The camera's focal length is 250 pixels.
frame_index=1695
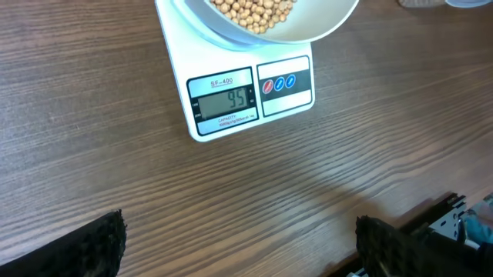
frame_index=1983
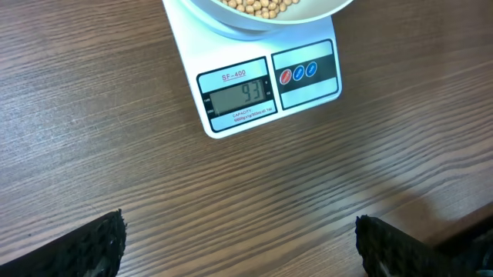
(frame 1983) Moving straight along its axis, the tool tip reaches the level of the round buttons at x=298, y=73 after 18 centimetres.
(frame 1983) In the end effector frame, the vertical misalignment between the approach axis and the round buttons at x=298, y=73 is 2 centimetres up.
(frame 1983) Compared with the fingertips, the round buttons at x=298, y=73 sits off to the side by 5 centimetres to the right.
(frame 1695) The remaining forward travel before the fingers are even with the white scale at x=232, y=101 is 17 centimetres.
